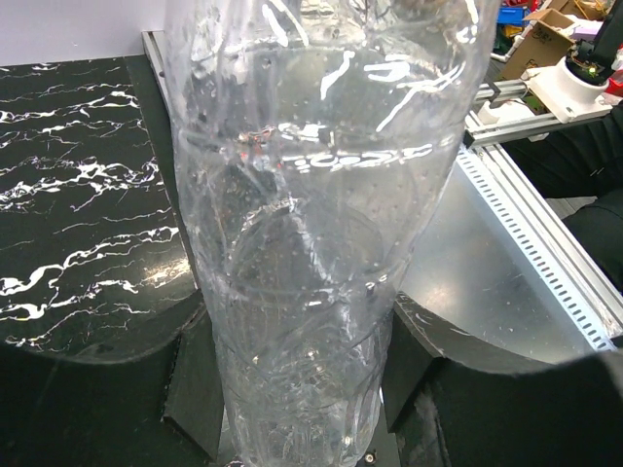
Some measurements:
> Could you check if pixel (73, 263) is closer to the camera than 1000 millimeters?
yep
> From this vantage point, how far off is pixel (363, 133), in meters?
0.08 meters
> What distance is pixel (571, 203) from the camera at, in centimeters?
94 centimeters
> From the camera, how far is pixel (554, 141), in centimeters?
85 centimeters
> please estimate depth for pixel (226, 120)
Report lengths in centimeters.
8 centimeters
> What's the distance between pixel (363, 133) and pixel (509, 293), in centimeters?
60 centimeters
